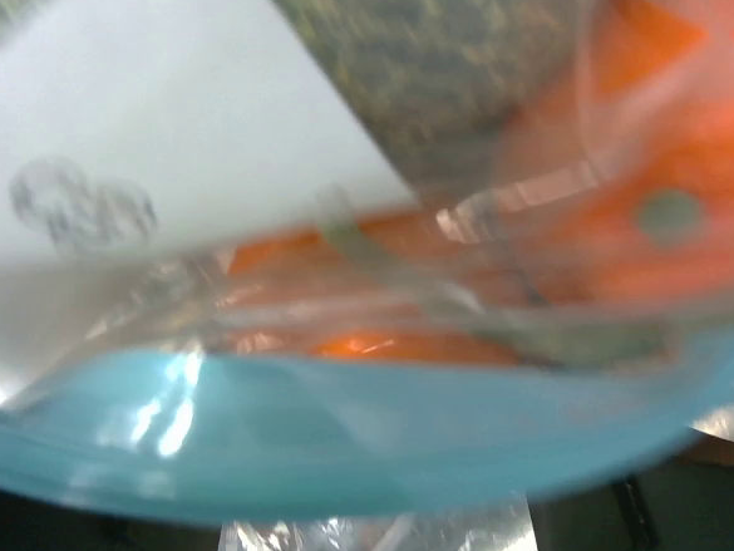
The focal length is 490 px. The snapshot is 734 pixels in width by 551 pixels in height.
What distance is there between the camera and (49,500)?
0.061 metres

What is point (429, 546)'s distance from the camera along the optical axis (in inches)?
8.09

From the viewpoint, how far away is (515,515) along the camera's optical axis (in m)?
0.180

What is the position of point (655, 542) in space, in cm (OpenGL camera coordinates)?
(4.1, -3.8, -6.7)

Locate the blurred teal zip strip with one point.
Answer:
(353, 447)

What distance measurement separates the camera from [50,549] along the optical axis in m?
0.063

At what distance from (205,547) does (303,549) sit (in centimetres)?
15.3

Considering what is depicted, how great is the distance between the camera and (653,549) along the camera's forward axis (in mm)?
68

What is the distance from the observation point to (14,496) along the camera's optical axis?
56 millimetres

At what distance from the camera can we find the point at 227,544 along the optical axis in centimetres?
27.4

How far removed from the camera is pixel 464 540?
0.196 metres

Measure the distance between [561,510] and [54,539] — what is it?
9.3 centimetres

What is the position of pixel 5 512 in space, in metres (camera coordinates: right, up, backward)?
(-0.040, -0.026, -0.055)
